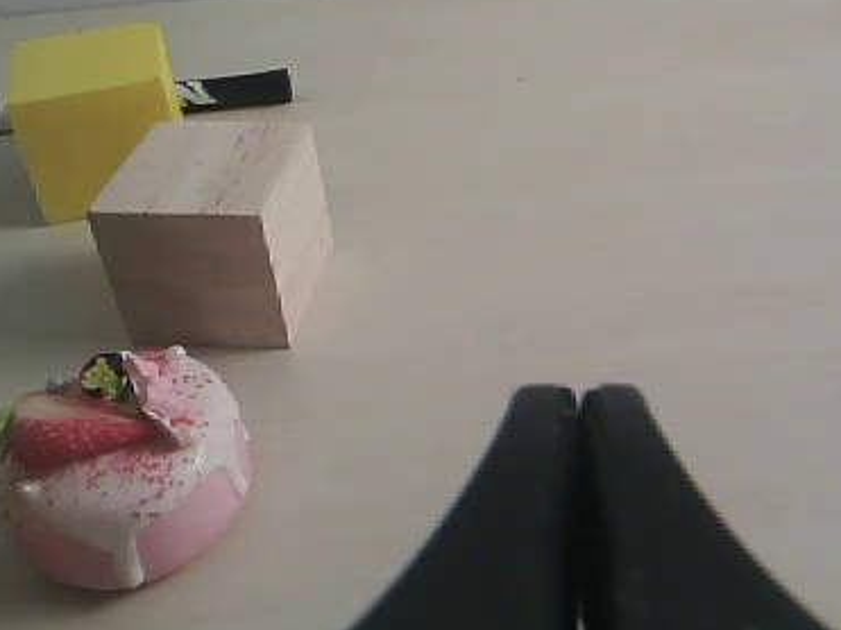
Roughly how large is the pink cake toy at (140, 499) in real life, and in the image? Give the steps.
Physical span ≈ 6.3 cm
Opposite edges: (73, 377), (178, 567)
Span in pixels = √((178 - 73)² + (567 - 377)²) = 217 px
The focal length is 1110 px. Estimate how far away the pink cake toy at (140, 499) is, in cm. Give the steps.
Distance from the camera = focal length × physical span / span in pixels = 1110 × 6.3 / 217 = 32.2 cm
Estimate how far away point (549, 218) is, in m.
0.464
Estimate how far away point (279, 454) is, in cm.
35.8
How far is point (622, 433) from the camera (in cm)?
10.4
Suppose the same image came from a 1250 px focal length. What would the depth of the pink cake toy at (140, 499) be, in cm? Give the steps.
Distance from the camera = focal length × physical span / span in pixels = 1250 × 6.3 / 217 = 36.3 cm
